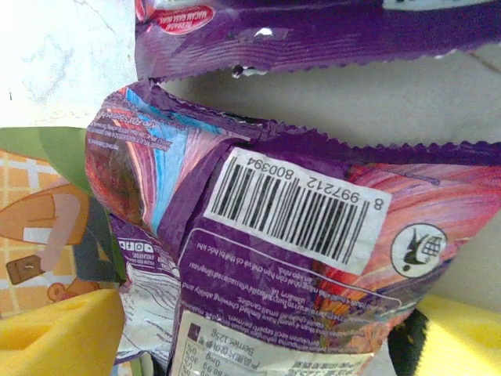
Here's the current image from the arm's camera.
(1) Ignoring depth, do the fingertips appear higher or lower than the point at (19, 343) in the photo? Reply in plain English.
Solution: In the photo, the fingertips appear higher than the point at (19, 343).
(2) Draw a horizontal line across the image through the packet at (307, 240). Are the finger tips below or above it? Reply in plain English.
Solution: In the image, the finger tips are below the packet at (307, 240).
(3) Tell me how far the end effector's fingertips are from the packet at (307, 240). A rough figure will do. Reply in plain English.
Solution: Roughly 0.04 m.
